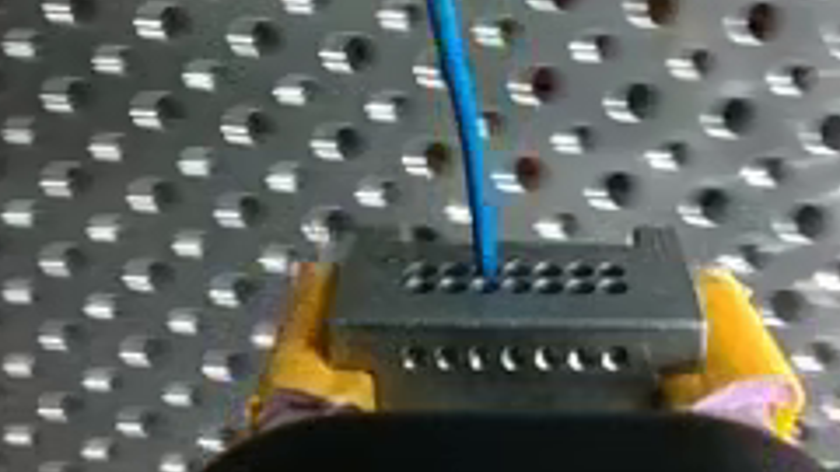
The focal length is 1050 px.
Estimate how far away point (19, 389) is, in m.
0.257
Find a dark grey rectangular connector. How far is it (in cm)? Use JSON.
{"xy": [561, 337], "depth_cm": 11.5}
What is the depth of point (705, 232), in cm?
22.3
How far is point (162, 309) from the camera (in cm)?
24.5
